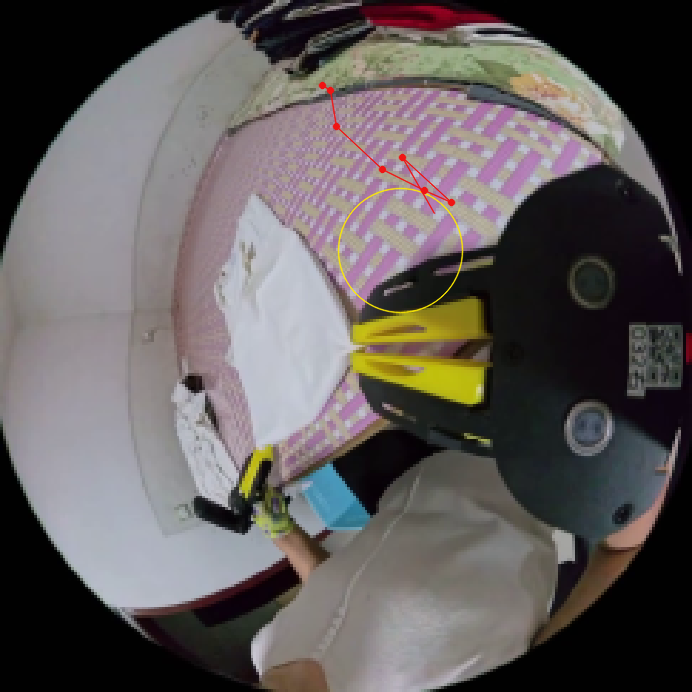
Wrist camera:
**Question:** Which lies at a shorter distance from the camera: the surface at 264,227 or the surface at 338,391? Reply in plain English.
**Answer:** Comparing the surface at 264,227 with the surface at 338,391, the nearer to the camera is the surface at 338,391.

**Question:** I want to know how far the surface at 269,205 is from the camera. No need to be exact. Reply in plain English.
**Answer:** Measured from the camera, the surface at 269,205 is 14 inches away.

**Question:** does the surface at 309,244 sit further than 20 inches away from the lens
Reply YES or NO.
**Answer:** NO

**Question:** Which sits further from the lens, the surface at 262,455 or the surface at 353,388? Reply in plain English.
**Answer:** From the camera's viewpoint, the farther of the surface at 353,388 and the surface at 262,455 is the surface at 262,455.

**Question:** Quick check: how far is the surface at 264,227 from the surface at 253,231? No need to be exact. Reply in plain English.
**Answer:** The distance of the surface at 264,227 from the surface at 253,231 is about 2 inches.

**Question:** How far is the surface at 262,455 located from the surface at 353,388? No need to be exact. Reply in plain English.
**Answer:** The straight-line distance between the surface at 262,455 and the surface at 353,388 is 11 inches.

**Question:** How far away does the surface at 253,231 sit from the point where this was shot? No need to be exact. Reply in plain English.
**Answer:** The distance between the lens and the surface at 253,231 is 15 inches.

